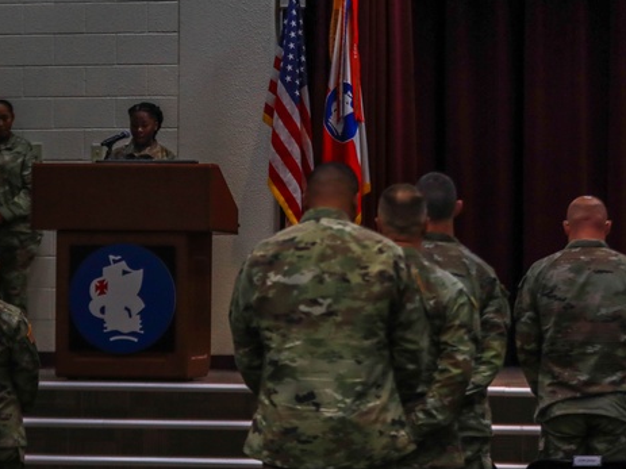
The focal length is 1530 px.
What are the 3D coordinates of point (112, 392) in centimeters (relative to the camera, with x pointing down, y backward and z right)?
(85, -816, -108)

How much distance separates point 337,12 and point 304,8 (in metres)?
0.56

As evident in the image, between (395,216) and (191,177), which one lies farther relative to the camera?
(191,177)

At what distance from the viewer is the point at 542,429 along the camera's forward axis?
6.49 metres

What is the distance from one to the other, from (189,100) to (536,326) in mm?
4358

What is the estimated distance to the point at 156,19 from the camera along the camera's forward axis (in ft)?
33.7

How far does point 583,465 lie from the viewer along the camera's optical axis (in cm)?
611

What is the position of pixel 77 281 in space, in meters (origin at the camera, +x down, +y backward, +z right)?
(0.26, -8.28, -1.28)

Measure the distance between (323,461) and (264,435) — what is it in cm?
21

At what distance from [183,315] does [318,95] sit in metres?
2.40

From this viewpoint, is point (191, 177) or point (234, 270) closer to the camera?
point (191, 177)

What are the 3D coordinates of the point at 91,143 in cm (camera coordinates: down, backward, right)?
(-61, -1023, -150)

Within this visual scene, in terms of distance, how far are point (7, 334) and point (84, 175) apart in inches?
92.9

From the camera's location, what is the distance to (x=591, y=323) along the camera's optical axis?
6.26 metres

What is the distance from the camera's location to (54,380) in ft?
27.8

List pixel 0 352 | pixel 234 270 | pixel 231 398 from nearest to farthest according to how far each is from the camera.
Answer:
pixel 0 352 → pixel 231 398 → pixel 234 270

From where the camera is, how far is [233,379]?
8.73 meters

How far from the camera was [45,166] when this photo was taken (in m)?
8.31

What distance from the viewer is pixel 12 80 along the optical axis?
34.1 ft

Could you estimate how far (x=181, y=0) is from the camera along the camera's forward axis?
1025 centimetres

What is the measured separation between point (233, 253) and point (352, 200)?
5314 mm

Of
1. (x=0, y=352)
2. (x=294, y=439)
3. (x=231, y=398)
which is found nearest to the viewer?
(x=294, y=439)
